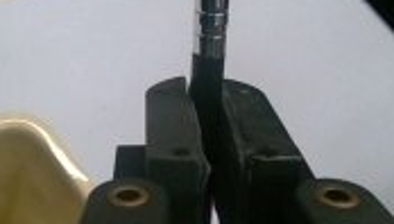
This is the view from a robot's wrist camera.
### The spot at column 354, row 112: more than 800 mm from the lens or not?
No

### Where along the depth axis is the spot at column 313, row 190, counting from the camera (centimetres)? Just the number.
7.8

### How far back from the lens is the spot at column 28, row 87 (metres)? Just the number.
0.318

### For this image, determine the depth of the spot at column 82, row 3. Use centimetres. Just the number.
38.3

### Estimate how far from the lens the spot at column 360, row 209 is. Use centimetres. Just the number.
7.3

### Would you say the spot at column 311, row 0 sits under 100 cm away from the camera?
Yes

